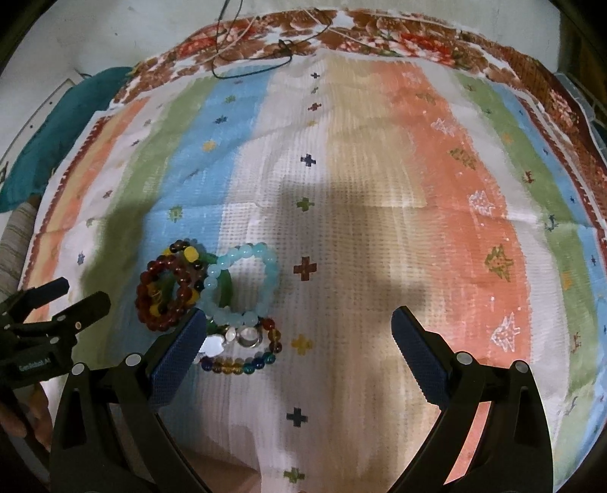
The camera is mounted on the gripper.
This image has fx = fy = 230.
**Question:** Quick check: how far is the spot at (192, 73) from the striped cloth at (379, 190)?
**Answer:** About 579 mm.

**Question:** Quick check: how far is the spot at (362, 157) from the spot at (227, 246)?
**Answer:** About 163 mm.

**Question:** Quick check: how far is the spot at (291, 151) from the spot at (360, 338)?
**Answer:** About 196 mm.

